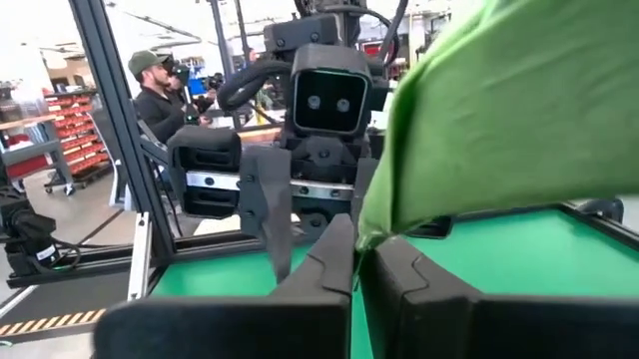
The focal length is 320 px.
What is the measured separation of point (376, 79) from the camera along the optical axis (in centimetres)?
20.0

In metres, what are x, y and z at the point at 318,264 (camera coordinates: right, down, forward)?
(0.000, 0.019, 0.070)

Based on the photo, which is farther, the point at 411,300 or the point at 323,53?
the point at 323,53

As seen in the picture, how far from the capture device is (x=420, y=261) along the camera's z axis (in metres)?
0.072

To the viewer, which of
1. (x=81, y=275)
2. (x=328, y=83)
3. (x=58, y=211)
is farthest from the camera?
(x=58, y=211)

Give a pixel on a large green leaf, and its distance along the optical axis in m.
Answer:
(499, 119), 0.050 m

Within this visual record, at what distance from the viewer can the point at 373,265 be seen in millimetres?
78

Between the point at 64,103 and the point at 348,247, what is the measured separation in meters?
4.841

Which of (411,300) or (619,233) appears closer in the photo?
(411,300)

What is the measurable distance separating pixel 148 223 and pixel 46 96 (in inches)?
171.92

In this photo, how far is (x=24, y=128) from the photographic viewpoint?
11.384 feet

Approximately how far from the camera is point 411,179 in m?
0.064

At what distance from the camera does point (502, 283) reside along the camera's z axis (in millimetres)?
435

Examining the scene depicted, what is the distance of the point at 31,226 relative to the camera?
57.8 cm

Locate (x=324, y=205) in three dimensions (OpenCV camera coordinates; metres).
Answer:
(0.004, 0.019, 0.213)

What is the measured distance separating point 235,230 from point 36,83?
4.390 meters

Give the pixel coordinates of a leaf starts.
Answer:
(361, 239)

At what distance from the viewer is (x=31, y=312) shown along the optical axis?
0.517 metres

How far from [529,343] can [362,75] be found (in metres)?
0.171
